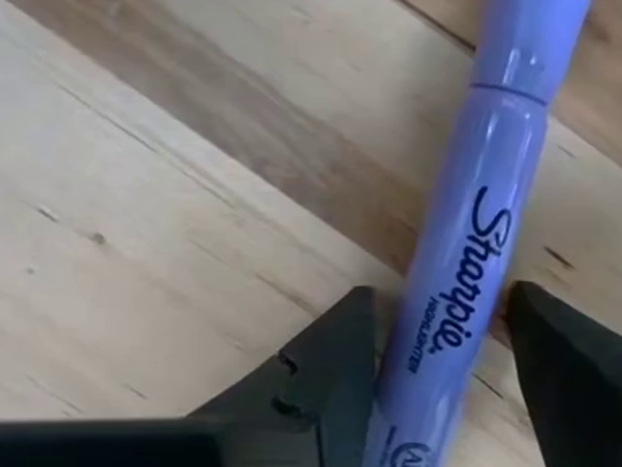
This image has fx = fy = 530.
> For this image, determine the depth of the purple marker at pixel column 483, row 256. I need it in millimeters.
Looks like 72mm.
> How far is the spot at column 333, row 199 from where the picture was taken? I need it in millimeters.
Depth: 78mm.
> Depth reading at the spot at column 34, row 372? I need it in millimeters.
It's roughly 89mm from the lens.
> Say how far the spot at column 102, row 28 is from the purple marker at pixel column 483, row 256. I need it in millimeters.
Estimated: 62mm.
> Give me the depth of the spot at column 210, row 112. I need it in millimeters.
The spot at column 210, row 112 sits about 77mm away.
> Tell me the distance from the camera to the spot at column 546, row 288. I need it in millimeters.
Roughly 76mm.
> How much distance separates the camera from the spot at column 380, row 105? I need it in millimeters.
It's 74mm away.
